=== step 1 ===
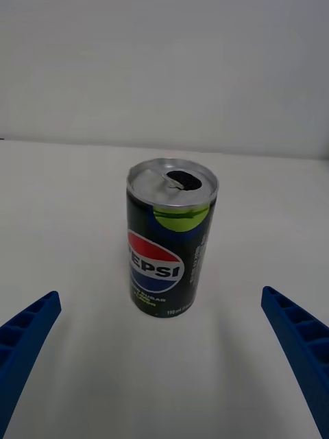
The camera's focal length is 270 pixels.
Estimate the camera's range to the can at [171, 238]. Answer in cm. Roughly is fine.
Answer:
approx. 14cm
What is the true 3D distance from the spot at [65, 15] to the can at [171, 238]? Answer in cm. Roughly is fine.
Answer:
approx. 34cm
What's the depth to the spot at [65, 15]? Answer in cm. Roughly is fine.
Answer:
approx. 33cm
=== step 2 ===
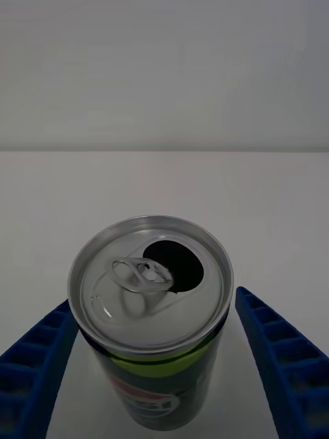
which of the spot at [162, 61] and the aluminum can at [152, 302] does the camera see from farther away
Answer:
the spot at [162, 61]
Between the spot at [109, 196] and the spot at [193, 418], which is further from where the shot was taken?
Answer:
the spot at [109, 196]
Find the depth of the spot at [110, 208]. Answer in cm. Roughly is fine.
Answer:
approx. 27cm
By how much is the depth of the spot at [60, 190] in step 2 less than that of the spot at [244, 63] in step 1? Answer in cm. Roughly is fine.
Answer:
5cm
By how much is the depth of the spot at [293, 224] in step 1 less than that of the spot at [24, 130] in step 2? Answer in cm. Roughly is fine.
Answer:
7cm
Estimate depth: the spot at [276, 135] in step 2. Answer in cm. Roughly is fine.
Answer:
approx. 33cm
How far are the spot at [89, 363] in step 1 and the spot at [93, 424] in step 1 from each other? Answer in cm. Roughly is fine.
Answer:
approx. 3cm
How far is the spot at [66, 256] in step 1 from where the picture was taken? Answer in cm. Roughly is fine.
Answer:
approx. 24cm
